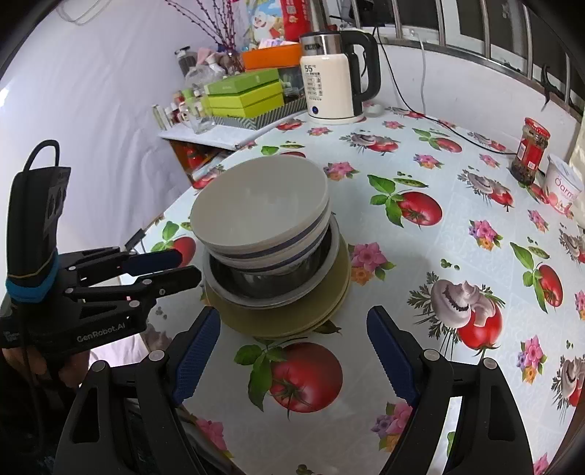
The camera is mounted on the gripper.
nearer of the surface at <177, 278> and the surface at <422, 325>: surface at <177, 278>
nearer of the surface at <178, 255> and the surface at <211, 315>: surface at <211, 315>
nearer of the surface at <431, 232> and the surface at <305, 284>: surface at <305, 284>
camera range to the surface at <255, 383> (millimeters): 180
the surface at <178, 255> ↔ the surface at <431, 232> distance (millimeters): 285
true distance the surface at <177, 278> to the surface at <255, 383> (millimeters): 117
